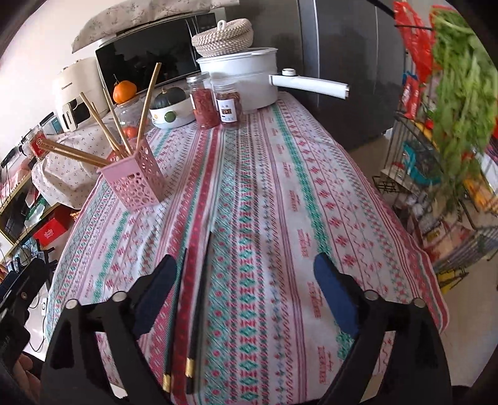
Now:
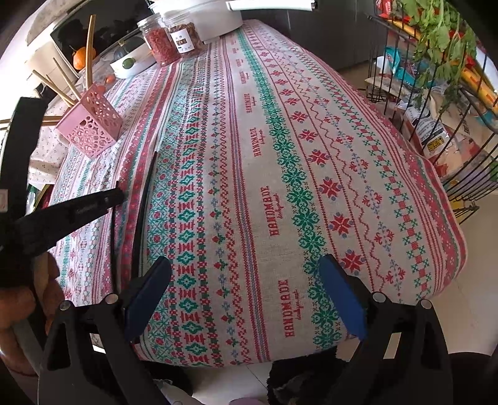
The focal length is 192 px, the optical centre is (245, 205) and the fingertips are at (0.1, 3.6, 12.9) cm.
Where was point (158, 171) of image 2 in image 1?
[214, 252]
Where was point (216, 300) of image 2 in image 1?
[273, 361]
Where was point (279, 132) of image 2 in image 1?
[321, 236]
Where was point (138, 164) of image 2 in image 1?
[190, 237]
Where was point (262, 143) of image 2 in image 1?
[309, 246]
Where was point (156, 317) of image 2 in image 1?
[215, 374]
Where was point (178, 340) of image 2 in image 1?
[234, 391]
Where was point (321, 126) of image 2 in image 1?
[352, 232]
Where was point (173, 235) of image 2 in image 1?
[234, 312]
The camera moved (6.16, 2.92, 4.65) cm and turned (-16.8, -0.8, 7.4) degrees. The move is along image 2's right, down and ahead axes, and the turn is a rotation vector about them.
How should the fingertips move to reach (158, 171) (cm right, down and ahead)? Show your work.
Match in image 1: (214, 252)
Lens distortion: too large to triangulate
Depth by eye ≈ 18.5 cm
Right of the camera ≈ -9.2 cm
Down from the camera ≈ -3.6 cm
Offset = (right, down, depth) − fingertips = (-9.2, -3.6, 18.5) − (0.1, 3.6, 12.9) = (-9.3, -7.2, 5.6) cm
If I closed now, would that point be between the fingertips? no
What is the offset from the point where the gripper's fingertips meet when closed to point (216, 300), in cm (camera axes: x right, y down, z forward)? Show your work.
Match in image 1: (273, 361)
Lens distortion: too large to triangulate
Depth by eye ≈ 11.7 cm
Right of the camera ≈ -1.9 cm
Down from the camera ≈ 6.4 cm
Offset = (right, down, depth) − fingertips = (-1.9, 6.4, 11.7) − (0.1, 3.6, 12.9) = (-2.0, 2.8, -1.2) cm
If I closed now, would that point be between the fingertips? no
